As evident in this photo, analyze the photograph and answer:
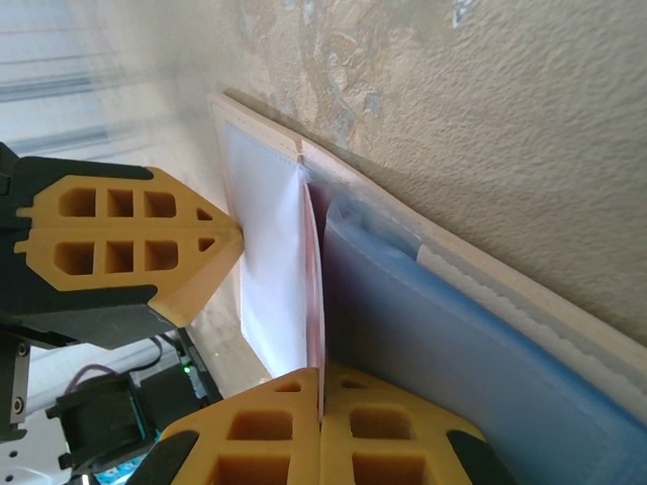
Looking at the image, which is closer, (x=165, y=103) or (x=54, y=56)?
(x=165, y=103)

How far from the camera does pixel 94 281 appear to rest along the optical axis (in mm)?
115

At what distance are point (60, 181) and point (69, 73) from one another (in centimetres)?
52.3

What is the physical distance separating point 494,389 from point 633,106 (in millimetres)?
45

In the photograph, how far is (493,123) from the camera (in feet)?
0.176

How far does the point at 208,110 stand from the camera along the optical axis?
0.496 ft

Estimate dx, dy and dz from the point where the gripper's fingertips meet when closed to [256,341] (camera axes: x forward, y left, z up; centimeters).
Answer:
(7.9, 2.9, -1.0)

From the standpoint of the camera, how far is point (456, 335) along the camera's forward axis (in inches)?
2.67

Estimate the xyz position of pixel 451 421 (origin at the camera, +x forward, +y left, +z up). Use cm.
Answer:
(6.6, -2.2, -3.0)

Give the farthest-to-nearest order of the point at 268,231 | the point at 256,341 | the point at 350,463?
the point at 256,341 → the point at 268,231 → the point at 350,463

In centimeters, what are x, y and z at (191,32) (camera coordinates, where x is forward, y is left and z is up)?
(13.9, 4.6, 7.3)

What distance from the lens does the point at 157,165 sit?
28.5 centimetres

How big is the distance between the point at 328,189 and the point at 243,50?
50 mm

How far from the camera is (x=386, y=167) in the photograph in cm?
7.5

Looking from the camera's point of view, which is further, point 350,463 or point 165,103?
point 165,103

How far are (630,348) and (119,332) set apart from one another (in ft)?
0.451

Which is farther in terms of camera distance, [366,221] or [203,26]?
[203,26]

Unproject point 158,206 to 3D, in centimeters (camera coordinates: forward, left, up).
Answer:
(14.1, 5.8, 1.2)

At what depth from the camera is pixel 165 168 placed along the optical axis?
0.863ft

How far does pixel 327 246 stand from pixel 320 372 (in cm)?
2.9

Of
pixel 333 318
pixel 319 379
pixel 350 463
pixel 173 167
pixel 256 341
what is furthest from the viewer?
pixel 173 167

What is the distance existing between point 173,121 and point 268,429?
17.4cm

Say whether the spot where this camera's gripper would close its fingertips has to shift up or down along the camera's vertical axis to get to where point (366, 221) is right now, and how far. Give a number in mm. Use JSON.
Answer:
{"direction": "up", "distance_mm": 38}

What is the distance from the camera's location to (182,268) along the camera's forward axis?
12.7cm

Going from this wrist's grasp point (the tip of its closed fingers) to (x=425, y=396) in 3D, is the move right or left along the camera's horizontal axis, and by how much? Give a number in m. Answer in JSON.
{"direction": "right", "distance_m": 0.020}

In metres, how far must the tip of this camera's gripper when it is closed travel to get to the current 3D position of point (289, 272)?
0.037

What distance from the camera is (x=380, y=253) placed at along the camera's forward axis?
0.079 m
